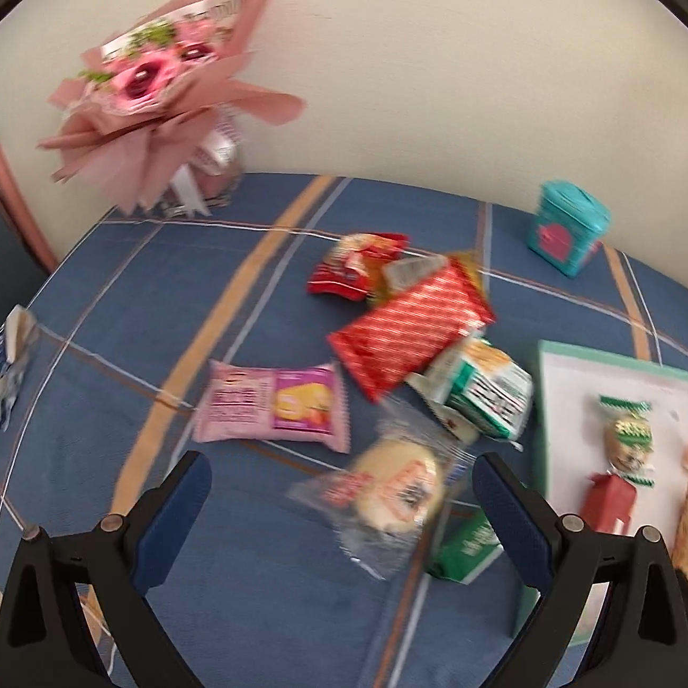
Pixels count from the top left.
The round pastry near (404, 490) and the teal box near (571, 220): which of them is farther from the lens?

That's the teal box.

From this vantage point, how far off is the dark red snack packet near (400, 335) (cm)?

Depth: 23.4 centimetres.

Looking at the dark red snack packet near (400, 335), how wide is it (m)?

It measures about 0.053 metres.

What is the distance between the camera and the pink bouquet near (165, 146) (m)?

Around 0.258 metres.

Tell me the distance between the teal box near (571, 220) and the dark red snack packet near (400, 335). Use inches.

Somewhere around 9.2 inches.

